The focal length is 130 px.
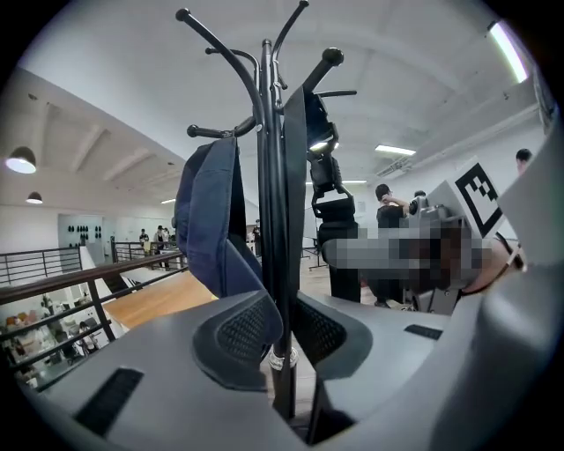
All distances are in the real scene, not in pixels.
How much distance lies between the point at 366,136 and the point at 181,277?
14.988 ft

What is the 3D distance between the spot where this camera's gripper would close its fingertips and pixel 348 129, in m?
3.740

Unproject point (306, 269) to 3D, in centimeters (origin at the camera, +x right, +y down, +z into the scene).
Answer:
(68.0, 115.0, 335.7)

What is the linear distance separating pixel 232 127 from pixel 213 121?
62.0 centimetres

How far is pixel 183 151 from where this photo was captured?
1320mm

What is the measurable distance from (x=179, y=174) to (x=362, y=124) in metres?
5.382

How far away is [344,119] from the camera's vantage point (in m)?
2.256

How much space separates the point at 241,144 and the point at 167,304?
11.758 feet

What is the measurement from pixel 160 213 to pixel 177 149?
179.01 inches

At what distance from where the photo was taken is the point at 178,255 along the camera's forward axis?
1.387 m

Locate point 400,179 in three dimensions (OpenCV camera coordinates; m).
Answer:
(4.201, -1.650, 3.565)

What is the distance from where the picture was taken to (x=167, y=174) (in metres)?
3.415

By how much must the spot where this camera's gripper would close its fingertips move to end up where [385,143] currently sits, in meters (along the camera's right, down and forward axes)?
(2.941, -2.392, 2.673)

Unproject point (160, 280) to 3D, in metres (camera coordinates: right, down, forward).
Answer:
(-1.234, 0.562, 1.041)

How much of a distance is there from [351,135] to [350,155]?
0.915 m

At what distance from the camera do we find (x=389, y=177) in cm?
395.2

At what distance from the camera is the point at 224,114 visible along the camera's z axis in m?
2.094

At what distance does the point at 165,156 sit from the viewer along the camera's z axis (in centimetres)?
116.1

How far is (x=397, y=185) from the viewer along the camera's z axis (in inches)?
145.09

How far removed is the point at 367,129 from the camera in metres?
2.451
